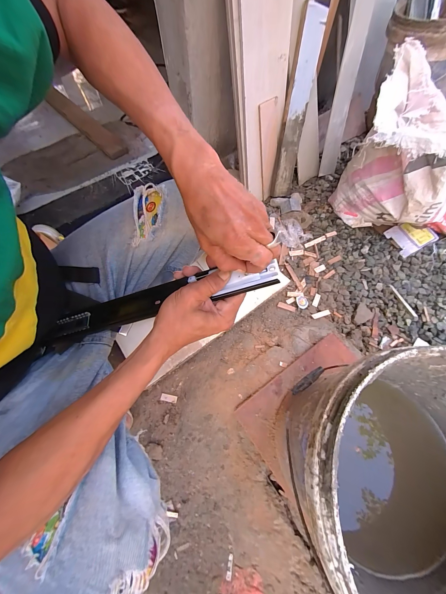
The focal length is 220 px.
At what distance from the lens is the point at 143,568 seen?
0.218m

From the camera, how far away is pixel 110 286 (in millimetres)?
350

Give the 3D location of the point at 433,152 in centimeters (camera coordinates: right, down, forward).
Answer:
(43.1, -29.8, 45.0)

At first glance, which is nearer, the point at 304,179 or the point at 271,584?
the point at 271,584

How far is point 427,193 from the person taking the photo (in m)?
0.533

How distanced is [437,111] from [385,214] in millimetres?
262

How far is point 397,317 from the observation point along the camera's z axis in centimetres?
69.5

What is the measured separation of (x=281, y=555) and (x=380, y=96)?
3.446ft

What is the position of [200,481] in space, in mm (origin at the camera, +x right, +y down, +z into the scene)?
(-50, 417, 523)

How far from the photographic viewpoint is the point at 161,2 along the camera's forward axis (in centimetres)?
50.9

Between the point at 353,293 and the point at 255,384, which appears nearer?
the point at 255,384

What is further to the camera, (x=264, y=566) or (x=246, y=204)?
(x=264, y=566)

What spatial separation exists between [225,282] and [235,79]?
0.592 m

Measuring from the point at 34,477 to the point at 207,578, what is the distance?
20.26 inches

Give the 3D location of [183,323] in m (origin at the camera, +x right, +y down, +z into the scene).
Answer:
(-0.045, 0.029, 0.257)

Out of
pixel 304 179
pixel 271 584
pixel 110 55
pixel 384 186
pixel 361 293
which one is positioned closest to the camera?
pixel 110 55

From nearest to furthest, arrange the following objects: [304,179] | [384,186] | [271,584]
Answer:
[271,584] → [384,186] → [304,179]

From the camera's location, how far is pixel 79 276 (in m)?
0.372

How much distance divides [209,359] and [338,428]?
0.410 meters

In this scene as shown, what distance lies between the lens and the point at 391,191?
24.68 inches

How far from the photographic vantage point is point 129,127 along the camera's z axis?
89.1 cm

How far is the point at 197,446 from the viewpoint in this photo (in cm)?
53.0

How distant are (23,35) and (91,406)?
13.15 inches
